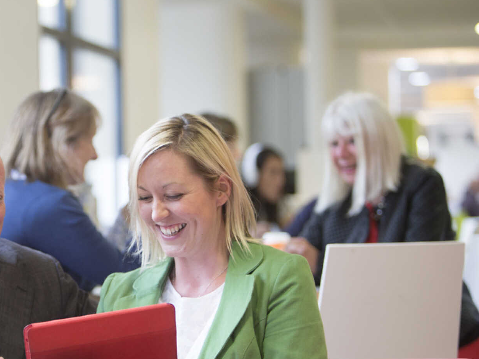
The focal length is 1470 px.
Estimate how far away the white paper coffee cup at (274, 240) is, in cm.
657.0
